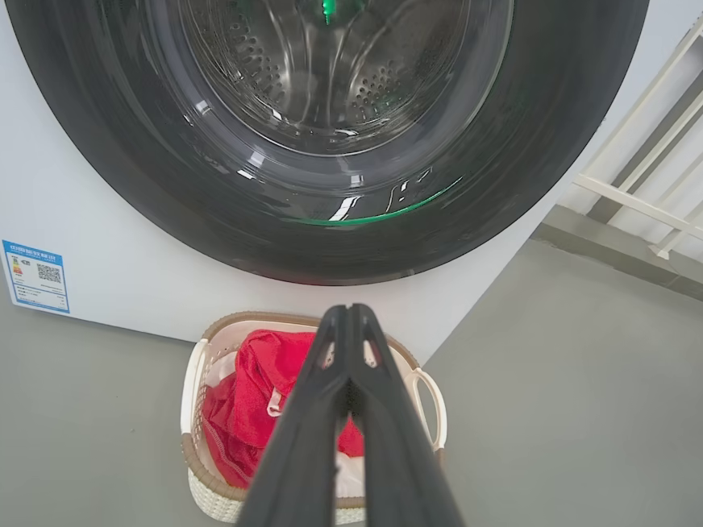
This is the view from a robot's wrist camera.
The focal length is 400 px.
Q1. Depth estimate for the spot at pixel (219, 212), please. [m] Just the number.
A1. 0.397

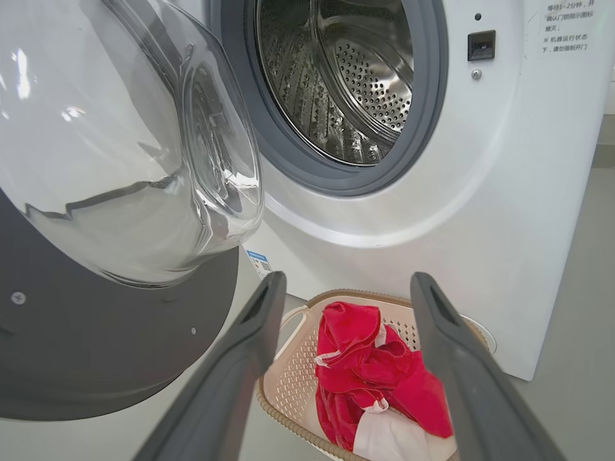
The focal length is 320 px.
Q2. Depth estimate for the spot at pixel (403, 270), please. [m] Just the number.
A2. 0.453

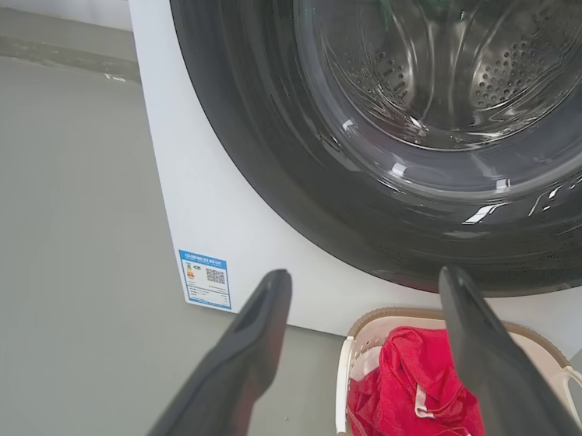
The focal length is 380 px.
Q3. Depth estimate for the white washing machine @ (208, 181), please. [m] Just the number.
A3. 0.474

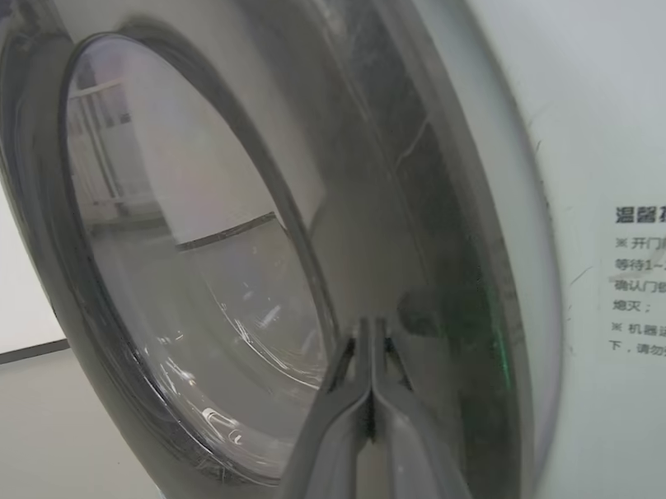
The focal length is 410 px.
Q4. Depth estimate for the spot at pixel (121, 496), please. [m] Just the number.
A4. 0.755

